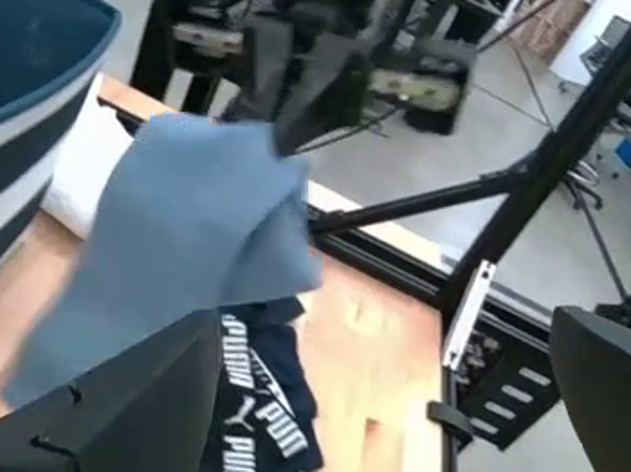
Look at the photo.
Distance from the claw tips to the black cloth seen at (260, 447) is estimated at 448 millimetres.
